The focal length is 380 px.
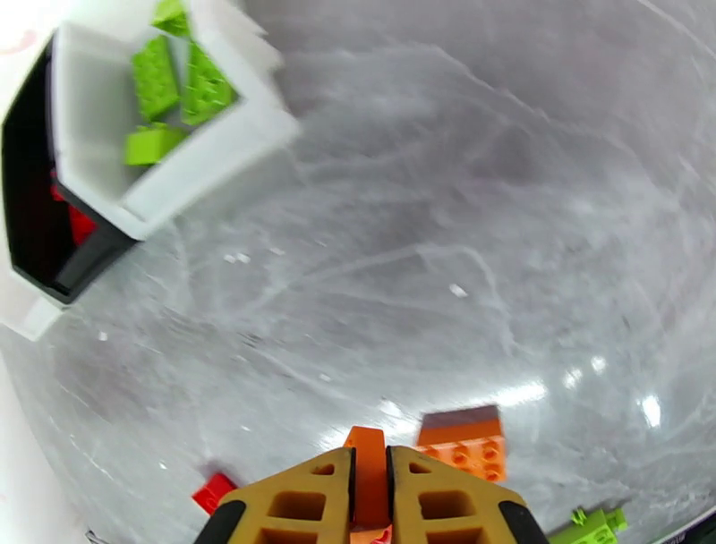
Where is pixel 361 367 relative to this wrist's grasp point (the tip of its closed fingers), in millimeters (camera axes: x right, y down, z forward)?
(-6, 2, 111)

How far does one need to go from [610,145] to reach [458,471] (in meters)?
0.17

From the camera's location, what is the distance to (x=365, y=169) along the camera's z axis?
18.4 centimetres

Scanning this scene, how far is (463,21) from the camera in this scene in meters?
0.16

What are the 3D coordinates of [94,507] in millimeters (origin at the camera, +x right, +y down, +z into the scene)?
(-423, 363, 358)

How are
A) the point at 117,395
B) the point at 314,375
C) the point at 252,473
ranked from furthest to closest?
the point at 117,395, the point at 252,473, the point at 314,375

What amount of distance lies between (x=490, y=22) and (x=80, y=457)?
1.982 feet

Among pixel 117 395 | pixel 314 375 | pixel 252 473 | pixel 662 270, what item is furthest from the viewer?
pixel 117 395

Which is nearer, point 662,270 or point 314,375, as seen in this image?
point 662,270

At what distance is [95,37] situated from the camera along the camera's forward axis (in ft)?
0.55

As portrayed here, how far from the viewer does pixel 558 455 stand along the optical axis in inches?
7.07

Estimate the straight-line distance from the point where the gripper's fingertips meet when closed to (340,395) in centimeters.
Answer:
12.0

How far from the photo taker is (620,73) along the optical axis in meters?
0.14

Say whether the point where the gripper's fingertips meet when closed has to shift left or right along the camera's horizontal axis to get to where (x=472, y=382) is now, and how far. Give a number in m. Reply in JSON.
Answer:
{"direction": "right", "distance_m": 0.053}

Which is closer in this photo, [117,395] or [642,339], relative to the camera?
[642,339]

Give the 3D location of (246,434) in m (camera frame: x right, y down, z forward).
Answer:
(-0.083, 0.110, 0.231)

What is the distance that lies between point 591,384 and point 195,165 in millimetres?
234

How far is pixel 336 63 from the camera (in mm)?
178

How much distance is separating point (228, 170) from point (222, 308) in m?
0.09

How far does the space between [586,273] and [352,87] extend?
0.15m

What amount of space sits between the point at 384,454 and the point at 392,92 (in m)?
0.16

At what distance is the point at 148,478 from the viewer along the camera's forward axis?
28.1 centimetres

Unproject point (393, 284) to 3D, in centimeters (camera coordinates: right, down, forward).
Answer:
(1.3, 0.6, 18.9)

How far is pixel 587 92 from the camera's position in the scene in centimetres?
14.8

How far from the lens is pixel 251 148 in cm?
16.4

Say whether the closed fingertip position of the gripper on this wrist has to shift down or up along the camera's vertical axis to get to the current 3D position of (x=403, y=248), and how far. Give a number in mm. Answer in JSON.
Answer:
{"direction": "up", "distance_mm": 61}

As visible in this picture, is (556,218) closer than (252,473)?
Yes
